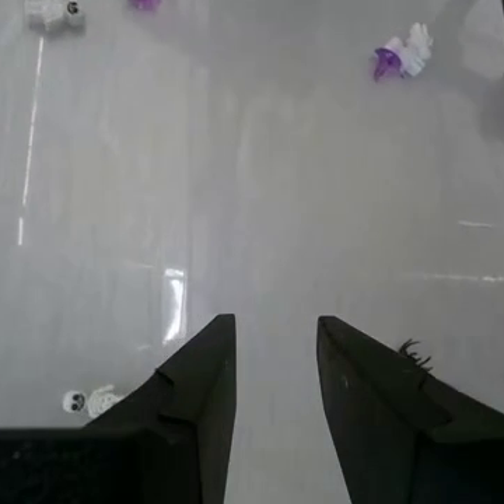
Input: What's the range from the camera to the black spider near <409, 343>, in cm? Digits only.
Output: 30.7
Input: Is the gripper more to the left than the black spider near <409, 343> is? True or false?
Output: true
Input: Which vertical adjustment, up or down in the camera picture, aims the jaws straight at the black spider near <409, 343>?
Output: down
